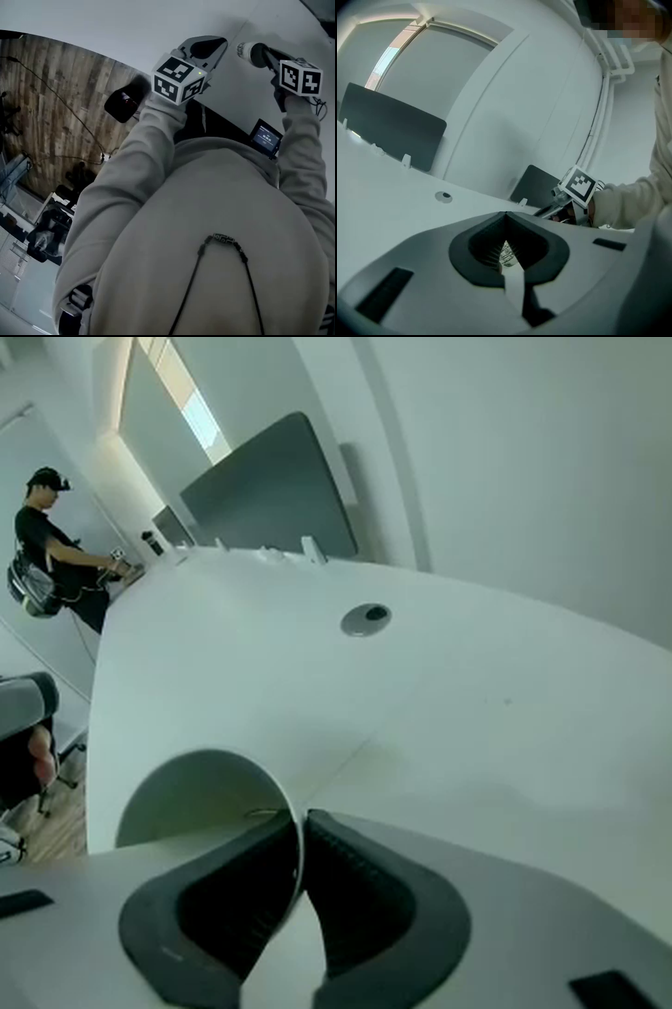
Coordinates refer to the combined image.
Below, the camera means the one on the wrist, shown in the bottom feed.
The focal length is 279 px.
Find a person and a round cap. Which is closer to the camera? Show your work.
Person: pixel (58, 562), depth ≈ 118.9 cm
Round cap: pixel (366, 621), depth ≈ 33.1 cm
Compare the depths: 33.1 < 118.9
Closer to the camera: round cap
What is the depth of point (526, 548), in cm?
26.8
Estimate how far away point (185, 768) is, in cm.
12.4
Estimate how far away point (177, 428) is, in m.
0.888
